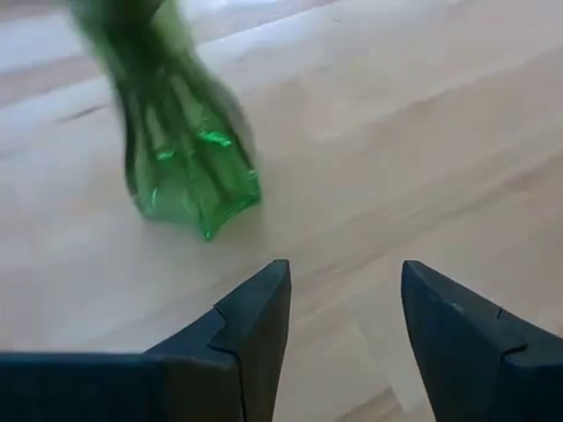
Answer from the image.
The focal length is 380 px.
How far across, left or right, is the green vase at pixel (x=185, y=154) from the jaws?
=> left: 64 millimetres
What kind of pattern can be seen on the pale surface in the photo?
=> It has a wood-grain look, with soft streaks and plank-like seams.
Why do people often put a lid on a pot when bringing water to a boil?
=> The lid traps heat and steam, so the water boils sooner.
Would the hand remain short of the green vase at pixel (x=185, y=154) following a 40 millimetres forward move along its axis? True or false?
=> true
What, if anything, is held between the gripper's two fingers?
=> Nothing is held, as the fingers are open with an empty gap between them.
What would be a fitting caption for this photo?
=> A dark robotic gripper reaches toward a shiny green vase-like object on a light wooden surface.
